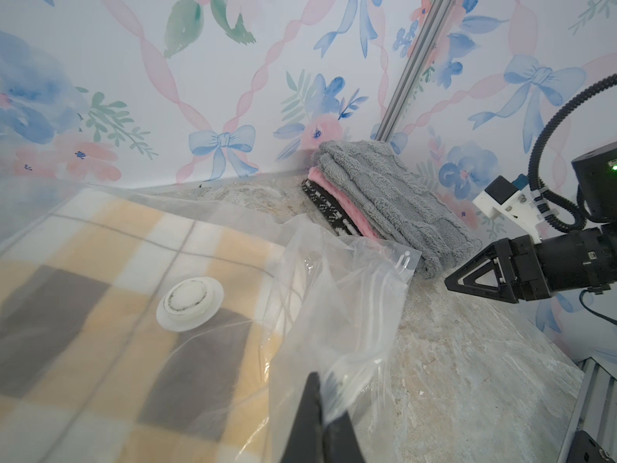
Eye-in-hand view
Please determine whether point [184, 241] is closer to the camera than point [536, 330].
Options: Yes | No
Yes

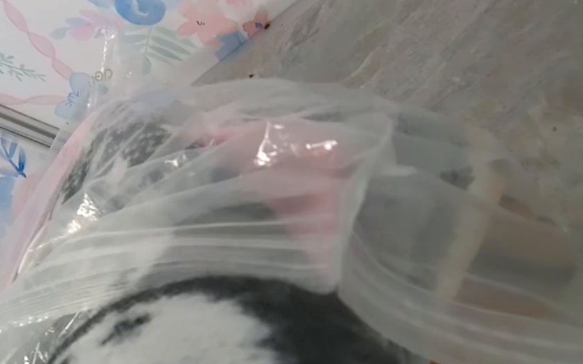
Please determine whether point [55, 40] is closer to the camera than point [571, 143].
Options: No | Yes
No

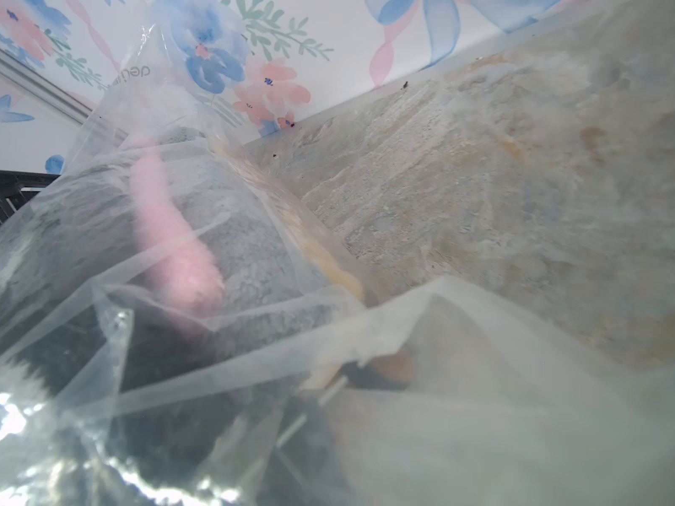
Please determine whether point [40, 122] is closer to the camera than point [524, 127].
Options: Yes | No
No

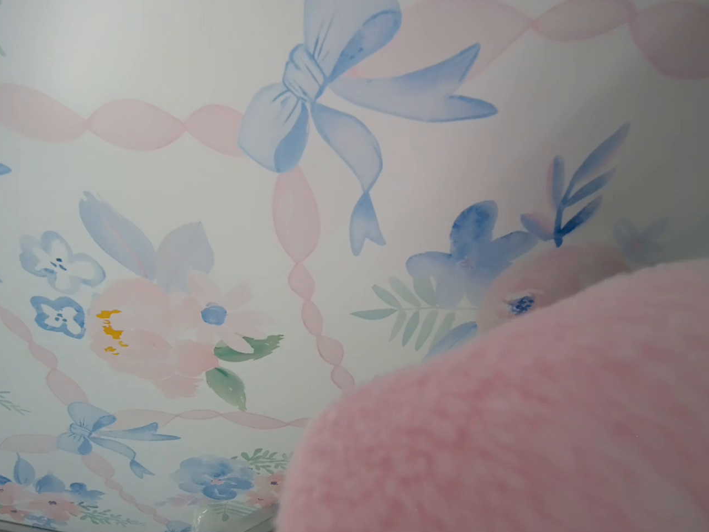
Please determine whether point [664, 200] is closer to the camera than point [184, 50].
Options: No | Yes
No

